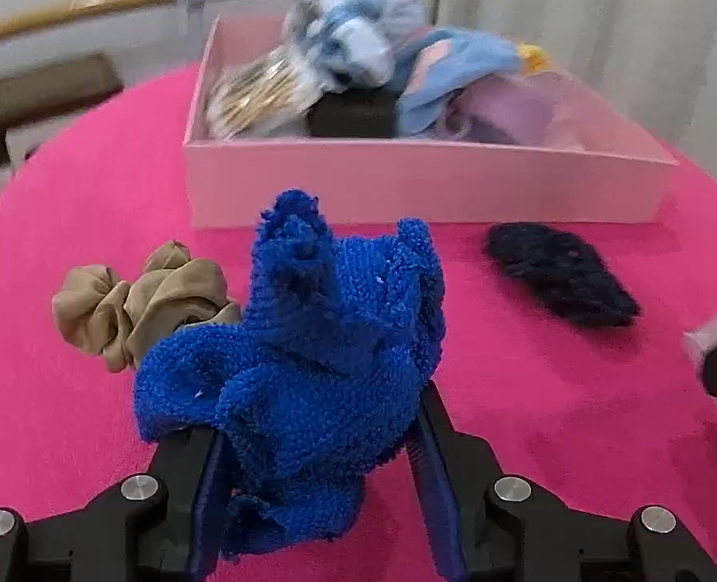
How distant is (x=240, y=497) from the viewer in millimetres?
98

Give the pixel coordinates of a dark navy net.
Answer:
[562, 280]

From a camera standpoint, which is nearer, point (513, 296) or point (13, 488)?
point (13, 488)

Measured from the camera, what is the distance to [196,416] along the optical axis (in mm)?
91

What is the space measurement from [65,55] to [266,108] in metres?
1.356

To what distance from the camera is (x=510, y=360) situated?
0.215m

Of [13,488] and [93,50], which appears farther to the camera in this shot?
[93,50]

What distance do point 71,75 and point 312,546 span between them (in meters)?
1.373

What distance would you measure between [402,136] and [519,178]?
9.9 cm

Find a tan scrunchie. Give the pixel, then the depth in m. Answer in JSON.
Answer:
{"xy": [135, 304], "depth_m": 0.122}

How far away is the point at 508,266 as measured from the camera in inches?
9.78

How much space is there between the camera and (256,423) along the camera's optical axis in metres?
0.091

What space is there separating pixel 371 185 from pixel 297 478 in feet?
0.614

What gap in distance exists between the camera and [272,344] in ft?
0.304

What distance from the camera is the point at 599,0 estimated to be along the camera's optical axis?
0.998m

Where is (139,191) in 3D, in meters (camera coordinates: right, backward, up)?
(-0.125, -0.272, 0.057)

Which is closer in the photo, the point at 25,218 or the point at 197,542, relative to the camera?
the point at 197,542

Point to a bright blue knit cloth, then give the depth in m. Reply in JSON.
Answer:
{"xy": [312, 373], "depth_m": 0.095}

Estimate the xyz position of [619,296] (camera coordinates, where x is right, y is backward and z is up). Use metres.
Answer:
(0.130, -0.232, -0.004)

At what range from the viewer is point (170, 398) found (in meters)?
0.093

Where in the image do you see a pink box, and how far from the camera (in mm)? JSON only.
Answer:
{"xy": [425, 179], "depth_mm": 264}
